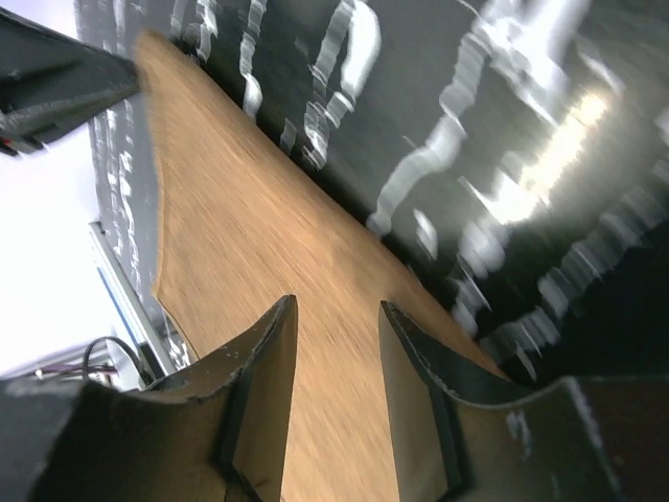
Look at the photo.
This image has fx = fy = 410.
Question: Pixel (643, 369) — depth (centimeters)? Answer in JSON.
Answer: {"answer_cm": 9.5}

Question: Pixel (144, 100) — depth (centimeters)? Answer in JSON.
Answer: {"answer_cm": 29.1}

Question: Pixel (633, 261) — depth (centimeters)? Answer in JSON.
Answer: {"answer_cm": 9.1}

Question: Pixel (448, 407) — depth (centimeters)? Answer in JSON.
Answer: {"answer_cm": 5.2}

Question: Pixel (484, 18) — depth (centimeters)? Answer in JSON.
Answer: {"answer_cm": 10.1}

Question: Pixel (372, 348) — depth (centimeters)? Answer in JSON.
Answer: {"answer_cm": 16.4}

